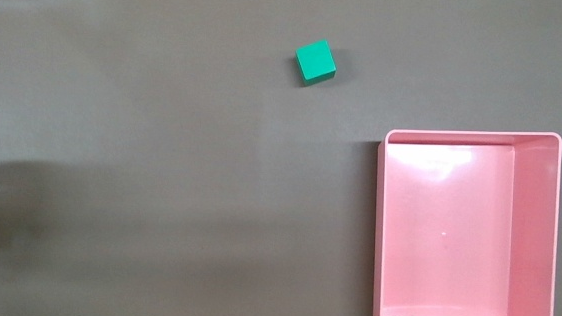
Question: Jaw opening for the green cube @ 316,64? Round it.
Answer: ~5 centimeters

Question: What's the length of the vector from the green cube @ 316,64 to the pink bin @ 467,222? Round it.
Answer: ~35 centimeters

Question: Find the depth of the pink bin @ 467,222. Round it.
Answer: ~63 centimeters

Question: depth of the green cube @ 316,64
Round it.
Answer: ~58 centimeters

